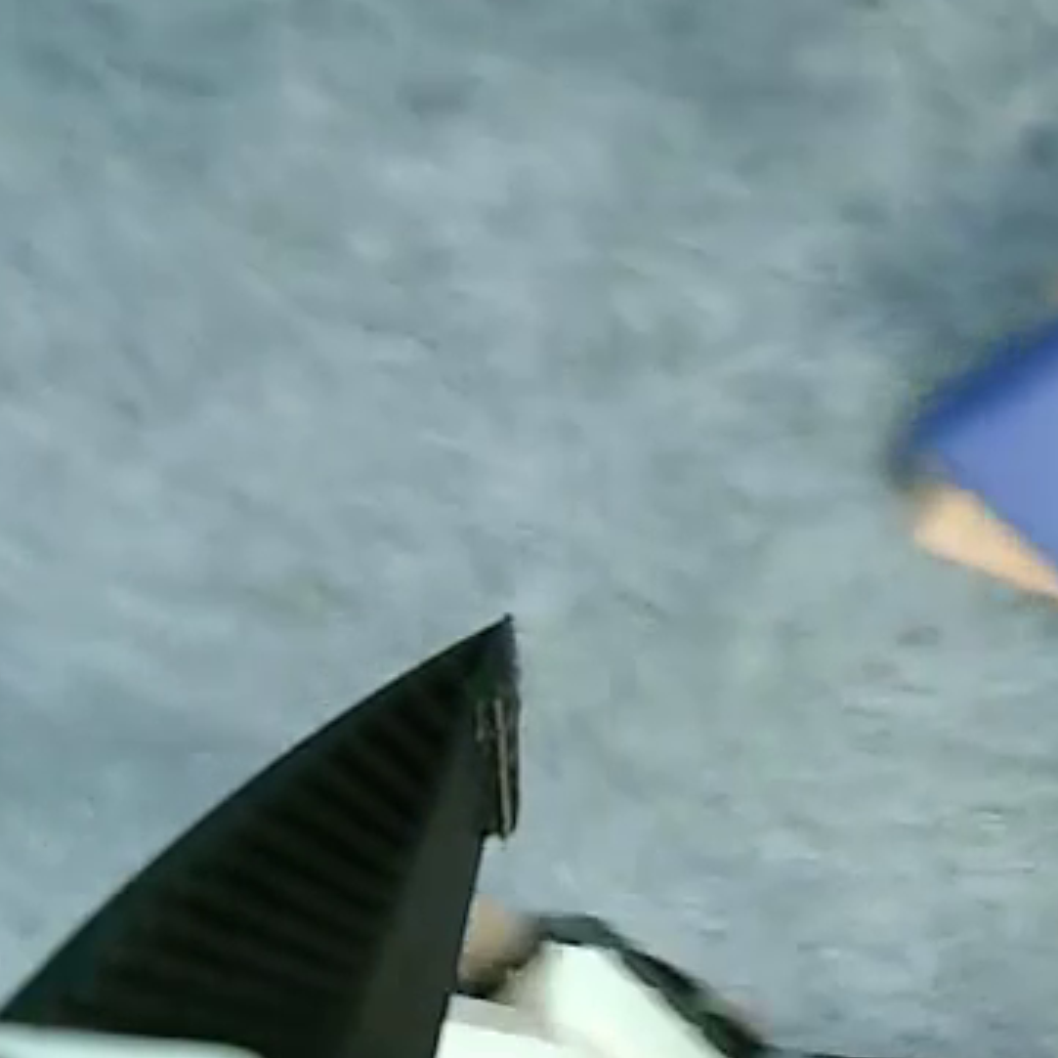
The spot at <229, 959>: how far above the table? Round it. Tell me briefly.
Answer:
It's 4 inches up.
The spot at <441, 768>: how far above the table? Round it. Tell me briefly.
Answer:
Its height is 3 inches.
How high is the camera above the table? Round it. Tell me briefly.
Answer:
It's 5 inches up.
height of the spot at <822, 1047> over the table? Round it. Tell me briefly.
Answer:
It's 0 inches up.
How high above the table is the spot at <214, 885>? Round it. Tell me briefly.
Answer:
Its height is 3 inches.
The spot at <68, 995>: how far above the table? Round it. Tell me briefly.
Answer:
It's 4 inches up.
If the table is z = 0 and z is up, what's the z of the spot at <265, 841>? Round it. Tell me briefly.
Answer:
Its height is 3 inches.
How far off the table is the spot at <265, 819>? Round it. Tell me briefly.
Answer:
Its height is 3 inches.
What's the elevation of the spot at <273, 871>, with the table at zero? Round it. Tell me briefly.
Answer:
Its height is 3 inches.
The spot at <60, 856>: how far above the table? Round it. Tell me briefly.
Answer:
It's 0 inches up.
